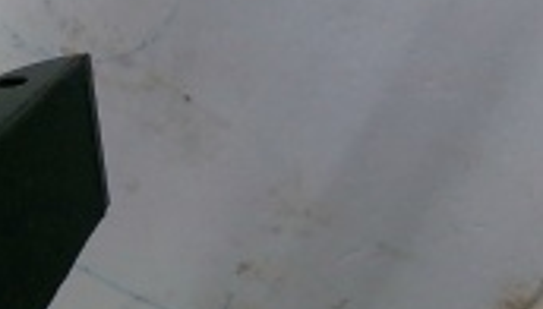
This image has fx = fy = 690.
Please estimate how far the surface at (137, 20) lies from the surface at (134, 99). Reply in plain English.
I'd say 0.023 metres.
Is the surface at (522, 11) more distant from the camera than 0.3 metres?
no
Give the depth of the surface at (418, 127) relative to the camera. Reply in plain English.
Estimated at 0.193 metres.
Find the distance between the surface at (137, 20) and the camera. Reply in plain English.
That's 0.201 metres.
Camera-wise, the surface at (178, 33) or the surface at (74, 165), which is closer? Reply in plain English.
Closer: the surface at (74, 165)
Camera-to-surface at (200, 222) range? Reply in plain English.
About 0.207 metres from the camera.
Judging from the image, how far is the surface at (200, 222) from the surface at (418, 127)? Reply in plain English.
About 0.069 metres, straight-line.
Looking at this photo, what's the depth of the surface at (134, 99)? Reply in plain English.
0.204 metres or so.
